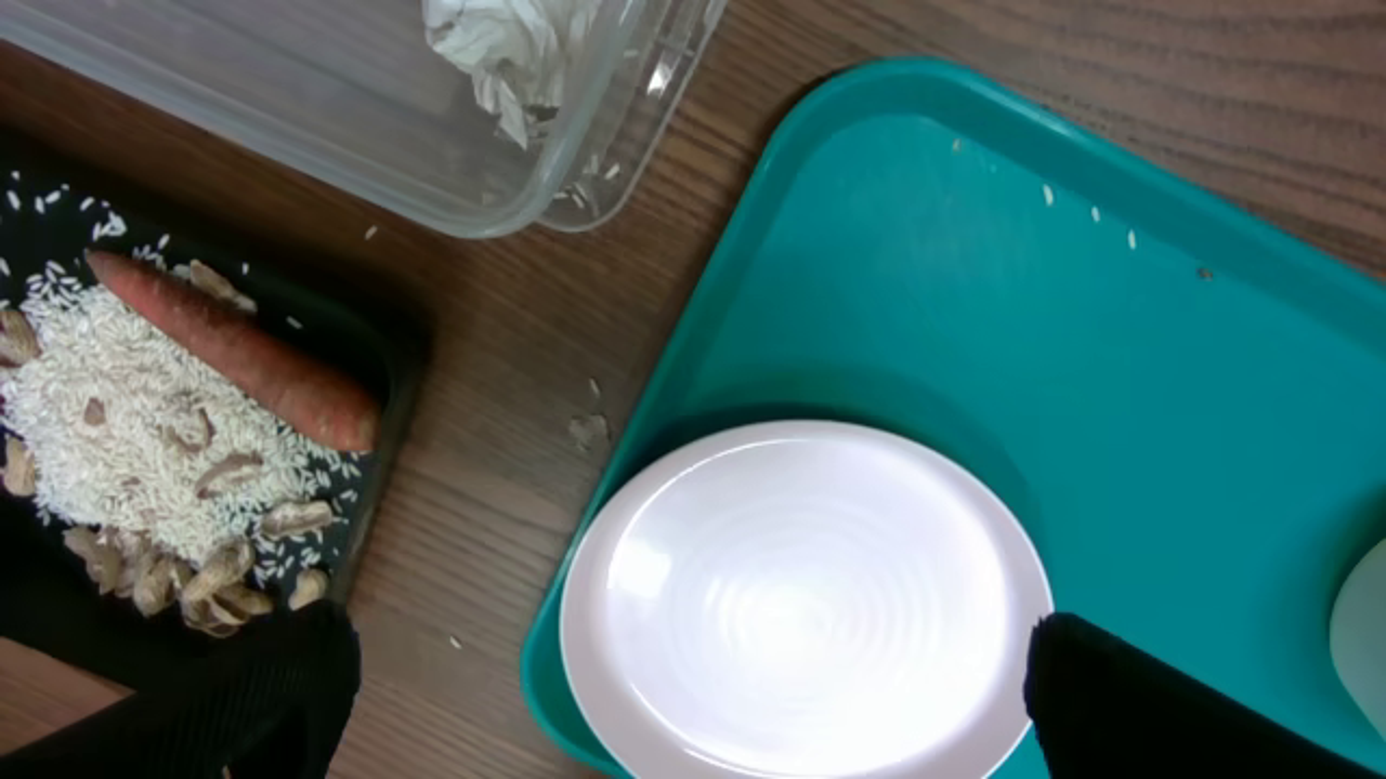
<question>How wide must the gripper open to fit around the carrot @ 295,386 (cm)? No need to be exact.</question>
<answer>Something like 2 centimeters.</answer>
